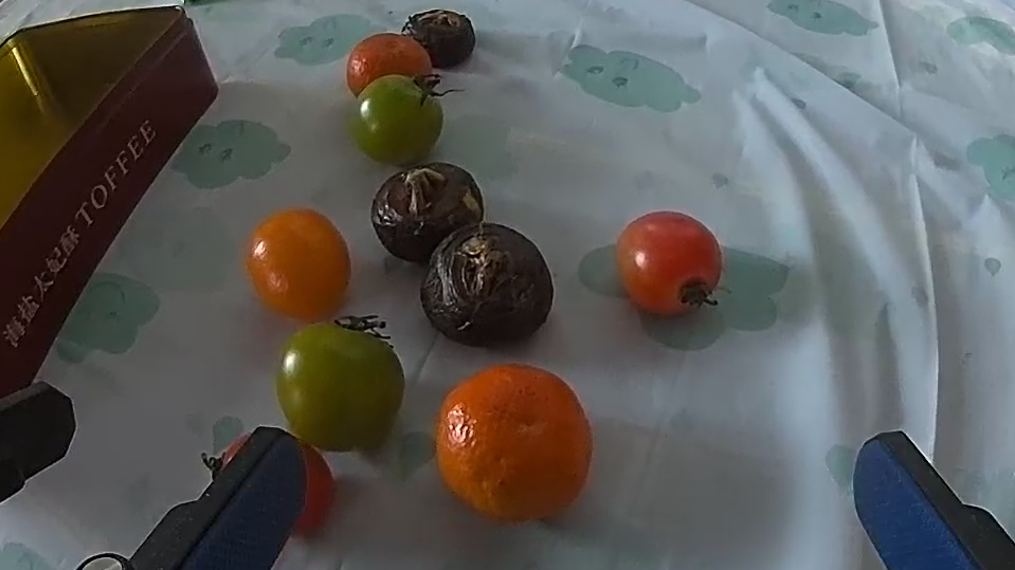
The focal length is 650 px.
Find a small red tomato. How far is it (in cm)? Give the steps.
Position in the image: (666, 255)
Edge pixels: (616, 263), (721, 263)
Apparent span = 721 − 616 = 105 px
True span ≈ 3.2 cm
Depth = focal length × true span ÷ apparent span = 650 × 3.2 ÷ 105 = 19.8 cm
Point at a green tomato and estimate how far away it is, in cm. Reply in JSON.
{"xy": [342, 374], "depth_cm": 16.1}
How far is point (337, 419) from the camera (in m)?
0.160
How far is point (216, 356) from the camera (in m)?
0.199
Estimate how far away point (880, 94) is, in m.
0.287
